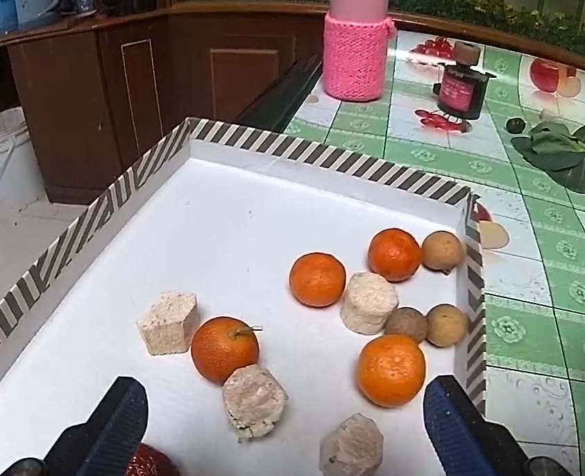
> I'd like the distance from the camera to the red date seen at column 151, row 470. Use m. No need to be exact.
0.14
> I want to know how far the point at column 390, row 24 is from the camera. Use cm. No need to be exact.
45
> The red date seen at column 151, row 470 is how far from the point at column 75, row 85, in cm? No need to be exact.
146
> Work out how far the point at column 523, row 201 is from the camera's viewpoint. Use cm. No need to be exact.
35
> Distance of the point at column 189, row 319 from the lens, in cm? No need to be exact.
20
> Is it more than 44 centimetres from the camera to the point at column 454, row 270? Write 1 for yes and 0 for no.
0
